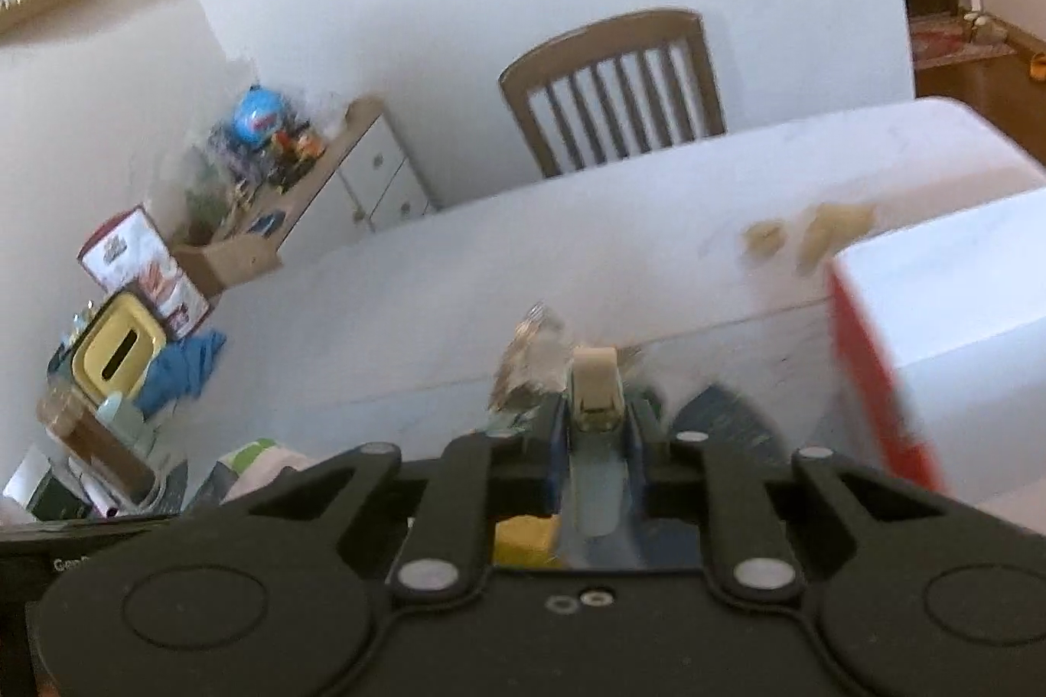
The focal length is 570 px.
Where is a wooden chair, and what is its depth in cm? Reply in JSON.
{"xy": [619, 93], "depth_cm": 127.3}
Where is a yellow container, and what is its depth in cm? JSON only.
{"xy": [118, 353], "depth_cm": 61.9}
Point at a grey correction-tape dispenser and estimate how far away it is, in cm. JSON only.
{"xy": [596, 415], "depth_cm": 12.4}
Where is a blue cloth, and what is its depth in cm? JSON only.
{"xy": [183, 376], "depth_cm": 61.6}
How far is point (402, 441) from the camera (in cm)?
43.6
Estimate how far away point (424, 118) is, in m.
1.317
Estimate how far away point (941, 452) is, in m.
0.274
